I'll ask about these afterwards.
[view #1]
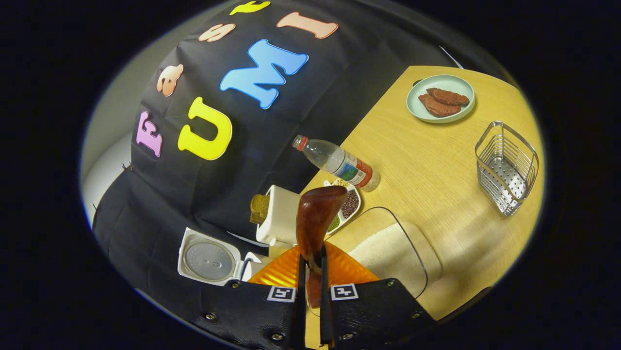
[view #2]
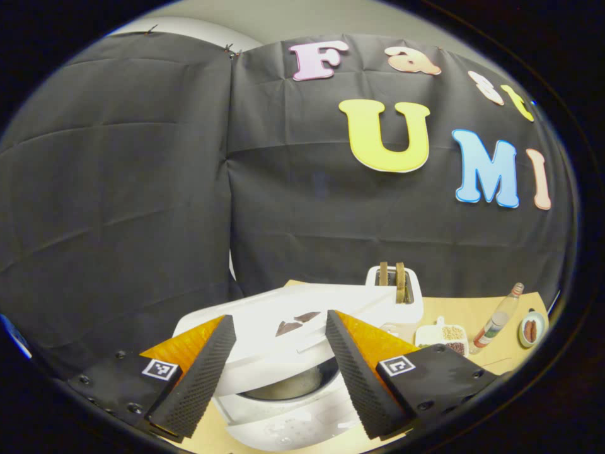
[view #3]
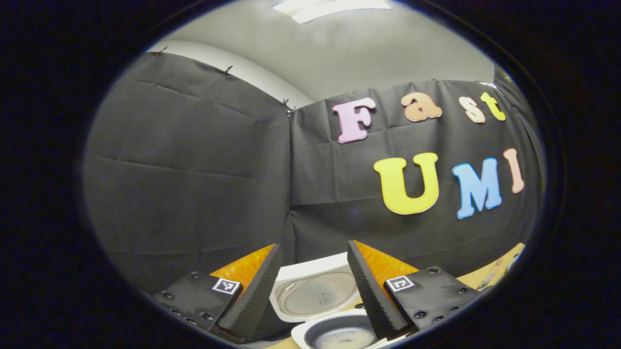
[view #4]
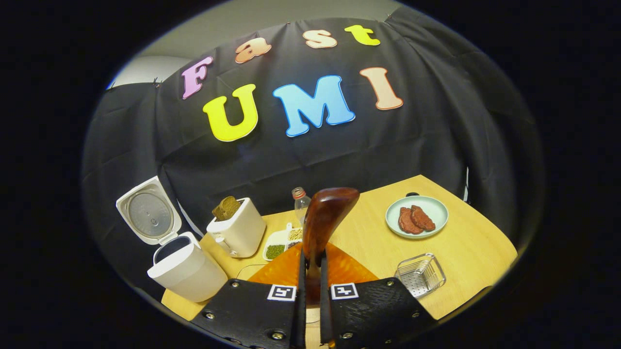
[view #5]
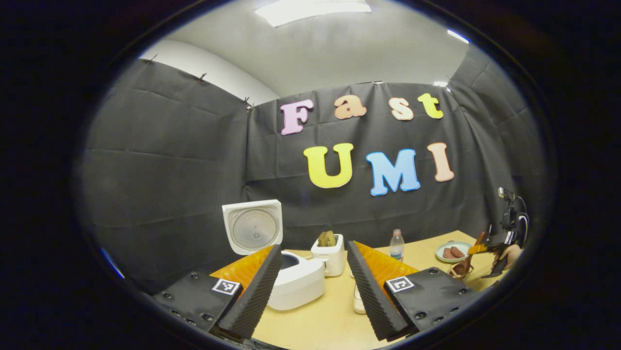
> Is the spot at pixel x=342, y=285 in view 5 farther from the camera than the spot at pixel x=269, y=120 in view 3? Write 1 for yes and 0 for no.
0
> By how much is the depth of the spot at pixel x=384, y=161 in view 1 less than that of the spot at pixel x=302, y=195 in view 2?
39.8 cm.
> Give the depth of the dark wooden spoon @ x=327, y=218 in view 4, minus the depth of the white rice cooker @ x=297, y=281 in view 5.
-28.9 cm.
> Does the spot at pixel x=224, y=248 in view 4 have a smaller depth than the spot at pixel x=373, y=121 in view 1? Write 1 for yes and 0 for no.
1
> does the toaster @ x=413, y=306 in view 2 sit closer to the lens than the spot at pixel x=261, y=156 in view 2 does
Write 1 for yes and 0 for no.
1
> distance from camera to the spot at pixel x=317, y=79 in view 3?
235.4 cm.
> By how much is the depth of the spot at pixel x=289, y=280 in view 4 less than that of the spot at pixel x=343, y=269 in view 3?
18.7 cm.
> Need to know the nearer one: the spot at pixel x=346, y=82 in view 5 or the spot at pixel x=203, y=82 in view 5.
The spot at pixel x=203, y=82 in view 5.
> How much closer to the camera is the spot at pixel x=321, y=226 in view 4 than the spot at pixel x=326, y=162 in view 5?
99.2 cm.
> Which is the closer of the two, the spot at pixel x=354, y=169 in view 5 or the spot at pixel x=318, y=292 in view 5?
The spot at pixel x=318, y=292 in view 5.
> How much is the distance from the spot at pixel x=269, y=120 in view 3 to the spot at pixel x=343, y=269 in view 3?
114.3 cm.
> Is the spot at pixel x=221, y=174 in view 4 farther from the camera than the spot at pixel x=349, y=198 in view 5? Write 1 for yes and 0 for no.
0
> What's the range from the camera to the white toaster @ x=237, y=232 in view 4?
42.9 cm.
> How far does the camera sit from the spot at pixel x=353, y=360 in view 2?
8.1 cm.
